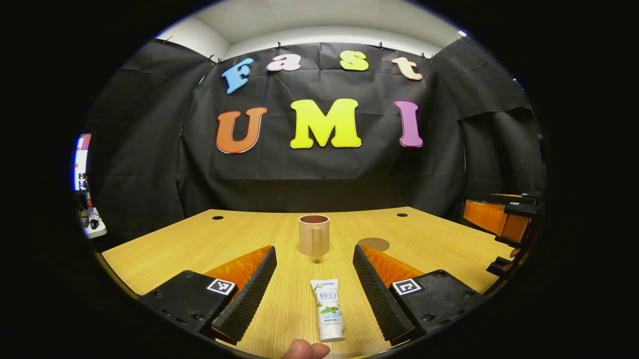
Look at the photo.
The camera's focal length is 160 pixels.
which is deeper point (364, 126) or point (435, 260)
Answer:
Between point (364, 126) and point (435, 260), the more distant from the lens is point (364, 126).
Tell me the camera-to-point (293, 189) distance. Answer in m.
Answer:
Point (293, 189) appears at a camera distance of 0.793 meters.
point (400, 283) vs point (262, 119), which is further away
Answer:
Comparing point (400, 283) with point (262, 119), the object at greater depth is point (262, 119).
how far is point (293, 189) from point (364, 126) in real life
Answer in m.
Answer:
The distance from point (364, 126) to point (293, 189) is 0.539 meters.
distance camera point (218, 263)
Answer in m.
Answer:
The estimated depth of point (218, 263) from the camera is 0.281 meters.
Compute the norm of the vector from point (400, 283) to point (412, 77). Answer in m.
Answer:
The distance separating point (400, 283) and point (412, 77) is roughly 1.126 meters.
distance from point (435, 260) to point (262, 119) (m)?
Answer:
Point (435, 260) and point (262, 119) sit about 1.010 meters from each other.
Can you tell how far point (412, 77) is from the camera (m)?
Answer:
Point (412, 77) sits 0.645 meters from the camera.
